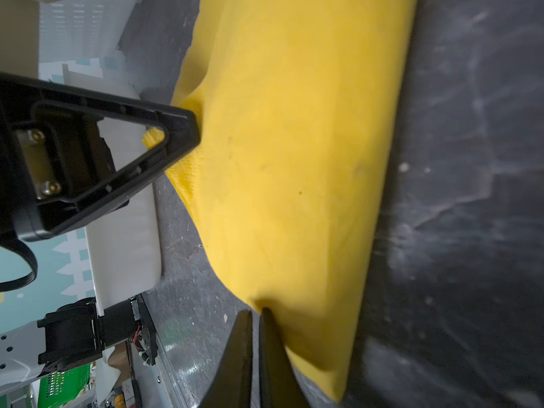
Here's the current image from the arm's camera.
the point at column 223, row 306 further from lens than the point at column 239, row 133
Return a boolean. True
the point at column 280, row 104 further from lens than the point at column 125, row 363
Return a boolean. False
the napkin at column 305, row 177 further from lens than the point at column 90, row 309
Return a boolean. False
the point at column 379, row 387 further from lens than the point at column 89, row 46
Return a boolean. False
